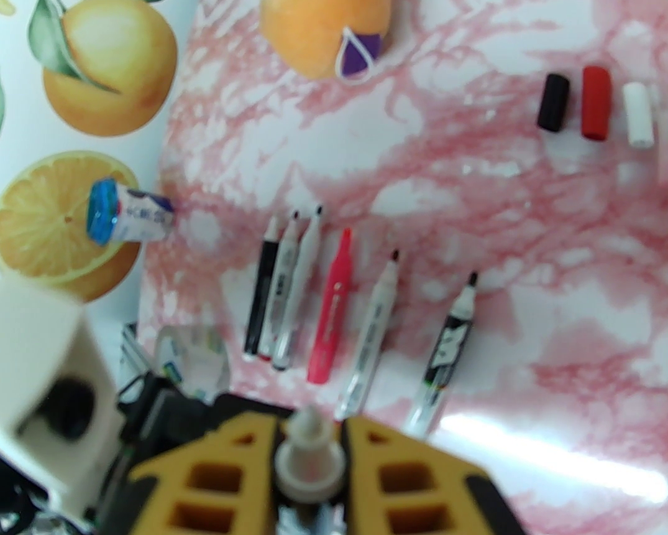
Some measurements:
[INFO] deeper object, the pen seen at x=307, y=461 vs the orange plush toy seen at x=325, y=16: orange plush toy
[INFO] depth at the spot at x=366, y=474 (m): 0.067
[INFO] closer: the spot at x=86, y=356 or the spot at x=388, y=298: spot at x=86, y=356
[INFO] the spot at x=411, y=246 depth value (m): 0.265
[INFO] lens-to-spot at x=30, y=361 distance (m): 0.066
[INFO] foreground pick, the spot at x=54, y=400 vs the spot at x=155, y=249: spot at x=54, y=400
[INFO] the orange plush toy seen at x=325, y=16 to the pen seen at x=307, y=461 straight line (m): 0.247
